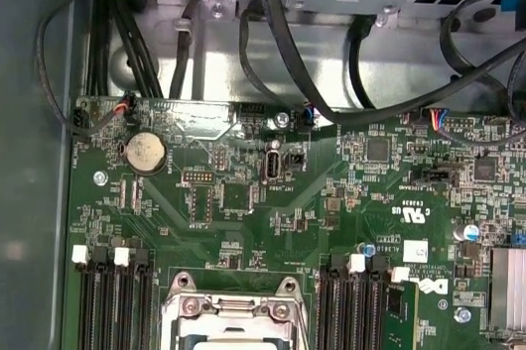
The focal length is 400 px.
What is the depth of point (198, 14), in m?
0.222
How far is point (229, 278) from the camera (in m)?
0.207
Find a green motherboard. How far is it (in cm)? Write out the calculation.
Pixel: (239, 198)
Opposite edges: (66, 277), (490, 280)
Apparent size = √((490 − 66)² + (280 − 277)²) = 424 px
Real size ≈ 22.5 cm
Depth = focal length × real size / apparent size = 400 × 22.5 / 424 = 21.2 cm
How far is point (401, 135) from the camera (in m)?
0.209
